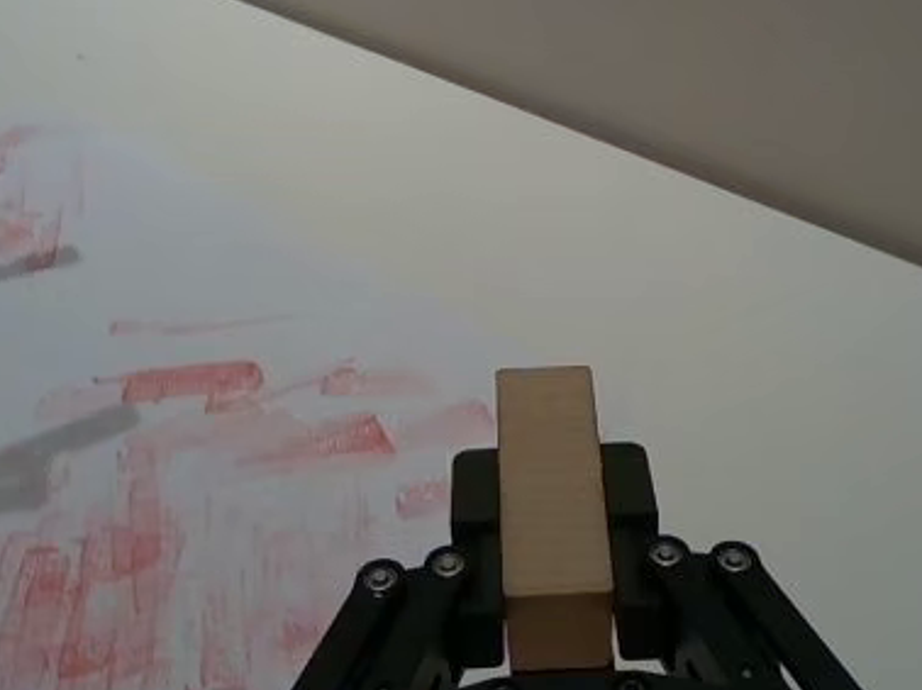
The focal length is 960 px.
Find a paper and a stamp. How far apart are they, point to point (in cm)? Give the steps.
Paper: at (91, 452), depth ≈ 27.7 cm
Stamp: at (550, 508), depth ≈ 14.9 cm
Gap across the image ≈ 13.3 cm
Depth gap = 27.7 − 14.9 = 12.8 cm
Distance = √(gap across the image² + depth gap²) = √(13.3² + 12.8²) = 18.5 cm
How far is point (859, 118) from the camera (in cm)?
36.8
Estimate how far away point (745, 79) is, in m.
0.384
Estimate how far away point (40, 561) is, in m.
0.249
